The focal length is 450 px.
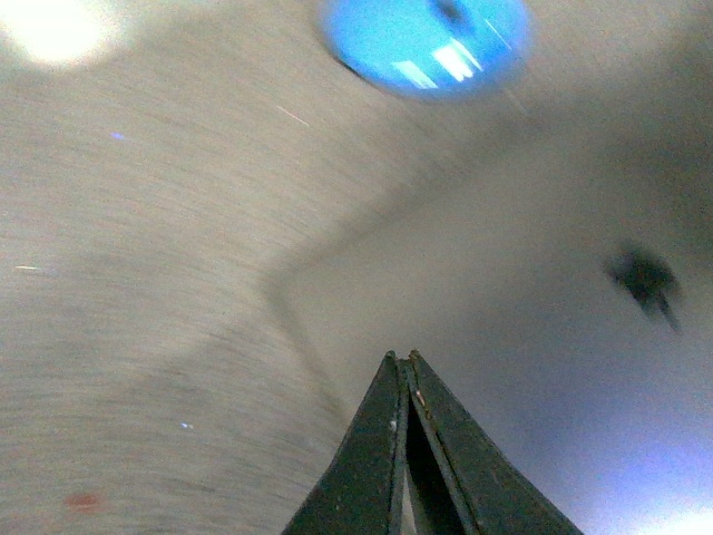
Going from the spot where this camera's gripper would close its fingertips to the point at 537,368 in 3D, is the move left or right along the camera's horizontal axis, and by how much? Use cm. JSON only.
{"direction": "right", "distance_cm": 8.5}

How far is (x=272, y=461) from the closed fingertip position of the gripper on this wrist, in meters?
0.14

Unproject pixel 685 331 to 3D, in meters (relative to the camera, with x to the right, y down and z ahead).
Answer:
(0.178, 0.031, 0.237)

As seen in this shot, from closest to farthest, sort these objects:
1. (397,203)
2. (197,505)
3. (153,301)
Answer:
(197,505), (153,301), (397,203)

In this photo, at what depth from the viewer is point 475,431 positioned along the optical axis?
0.07m

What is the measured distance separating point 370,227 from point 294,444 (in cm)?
13.9

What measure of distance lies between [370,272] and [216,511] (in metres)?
0.15

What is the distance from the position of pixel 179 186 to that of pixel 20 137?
0.14 m

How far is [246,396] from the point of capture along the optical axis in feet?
0.76

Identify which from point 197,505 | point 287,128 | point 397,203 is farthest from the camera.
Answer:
point 287,128

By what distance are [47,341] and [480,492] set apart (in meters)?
0.27

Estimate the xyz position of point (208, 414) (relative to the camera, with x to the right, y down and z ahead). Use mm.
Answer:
(-76, 72, 228)

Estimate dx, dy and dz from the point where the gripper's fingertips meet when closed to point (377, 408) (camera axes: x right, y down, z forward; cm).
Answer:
(-0.5, 0.2, -2.4)

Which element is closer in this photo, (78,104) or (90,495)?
(90,495)

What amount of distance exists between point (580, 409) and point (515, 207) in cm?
13.3

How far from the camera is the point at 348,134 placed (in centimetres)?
33.1

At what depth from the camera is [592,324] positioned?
0.24 m

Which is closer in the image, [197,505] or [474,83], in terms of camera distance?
[197,505]

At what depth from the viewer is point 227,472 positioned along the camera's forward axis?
0.698 feet

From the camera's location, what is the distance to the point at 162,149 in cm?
32.7

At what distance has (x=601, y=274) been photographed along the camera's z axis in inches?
10.13

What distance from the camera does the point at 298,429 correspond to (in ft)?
0.73

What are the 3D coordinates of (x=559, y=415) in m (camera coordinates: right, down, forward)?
(0.100, 0.069, 0.216)

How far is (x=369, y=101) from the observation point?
348 mm

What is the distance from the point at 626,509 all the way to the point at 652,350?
0.272 feet

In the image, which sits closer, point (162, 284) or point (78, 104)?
point (162, 284)

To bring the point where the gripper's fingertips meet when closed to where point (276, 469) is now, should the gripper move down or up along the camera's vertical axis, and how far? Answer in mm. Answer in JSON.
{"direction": "down", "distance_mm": 73}
